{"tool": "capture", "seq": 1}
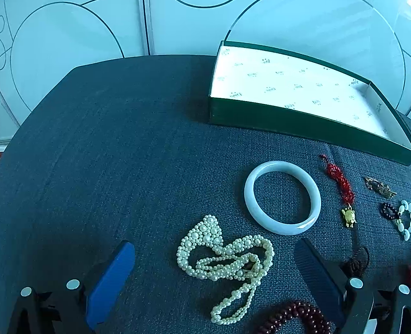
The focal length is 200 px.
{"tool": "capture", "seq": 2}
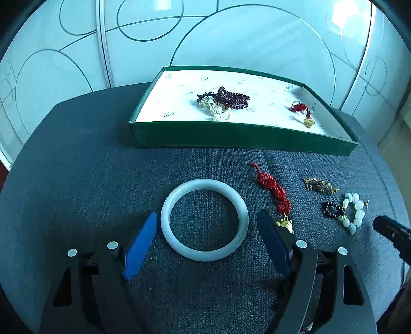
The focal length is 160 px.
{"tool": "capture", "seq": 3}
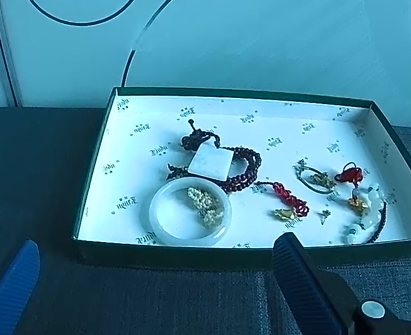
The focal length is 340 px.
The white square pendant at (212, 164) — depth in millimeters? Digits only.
311
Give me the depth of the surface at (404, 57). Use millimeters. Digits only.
407
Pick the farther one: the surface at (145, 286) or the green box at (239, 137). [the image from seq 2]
green box at (239, 137)
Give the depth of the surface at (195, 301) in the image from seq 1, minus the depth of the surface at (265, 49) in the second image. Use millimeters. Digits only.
-152
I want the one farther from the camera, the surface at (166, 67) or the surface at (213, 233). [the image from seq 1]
surface at (166, 67)
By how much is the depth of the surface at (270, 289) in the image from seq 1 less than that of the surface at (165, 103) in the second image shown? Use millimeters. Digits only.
111
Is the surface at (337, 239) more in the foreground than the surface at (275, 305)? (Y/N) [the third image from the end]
N.
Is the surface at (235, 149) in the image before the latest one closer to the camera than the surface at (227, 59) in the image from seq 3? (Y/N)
Y.
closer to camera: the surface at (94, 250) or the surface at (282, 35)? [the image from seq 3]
surface at (94, 250)
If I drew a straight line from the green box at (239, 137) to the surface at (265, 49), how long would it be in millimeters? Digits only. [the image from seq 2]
285
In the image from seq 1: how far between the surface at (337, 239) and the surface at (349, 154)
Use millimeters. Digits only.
118
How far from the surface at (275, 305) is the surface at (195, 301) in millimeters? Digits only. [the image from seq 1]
56
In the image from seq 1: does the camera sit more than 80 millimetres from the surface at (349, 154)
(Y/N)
Y.
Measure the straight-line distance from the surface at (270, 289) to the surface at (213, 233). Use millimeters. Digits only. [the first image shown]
60
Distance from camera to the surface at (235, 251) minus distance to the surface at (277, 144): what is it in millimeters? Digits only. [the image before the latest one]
-61
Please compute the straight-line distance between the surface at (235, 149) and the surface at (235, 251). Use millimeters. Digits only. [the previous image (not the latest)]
109
